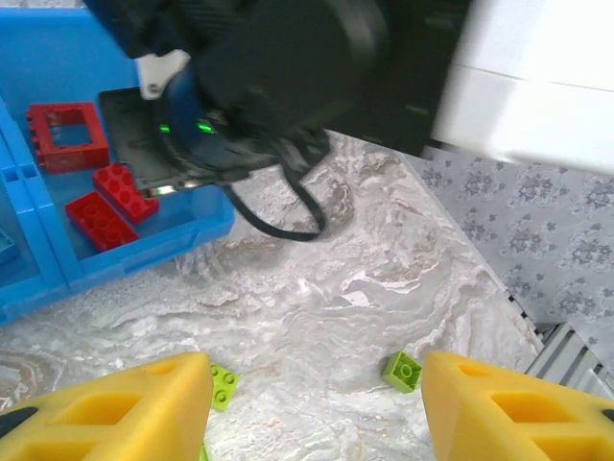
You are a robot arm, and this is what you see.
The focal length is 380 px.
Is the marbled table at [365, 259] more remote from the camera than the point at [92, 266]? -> yes
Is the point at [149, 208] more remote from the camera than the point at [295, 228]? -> no
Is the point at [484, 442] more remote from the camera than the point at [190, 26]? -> no
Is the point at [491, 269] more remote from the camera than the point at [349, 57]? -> yes
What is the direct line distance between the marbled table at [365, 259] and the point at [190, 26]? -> 15.2 inches
